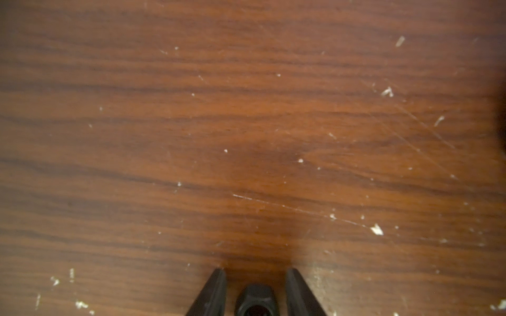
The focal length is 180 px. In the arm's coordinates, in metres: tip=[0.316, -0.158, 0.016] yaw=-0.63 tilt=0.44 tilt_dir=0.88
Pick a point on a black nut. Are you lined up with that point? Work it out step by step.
Black nut: pixel (256, 301)
Where the gripper would land: (253, 272)
Gap right in the picture ≈ 0.001 m
Gap up in the picture ≈ -0.005 m
Picture right, in the arm's axes = (cos(yaw), sin(yaw)) = (cos(-0.63), sin(-0.63)) = (0.808, -0.589)
Picture up, in the arm's axes = (-sin(yaw), cos(yaw)) = (0.589, 0.808)
Move = gap right × picture right + gap up × picture up = 0.001 × (0.808, -0.589) + (-0.005) × (0.589, 0.808) = (-0.002, -0.005) m
New position = tip + move = (0.316, -0.158) + (-0.002, -0.005) = (0.314, -0.163) m
Distance to move = √((-0.002)² + (-0.005)²) = 0.005 m
Lined up (within 0.02 m)? 0.005 < 0.02, so yes
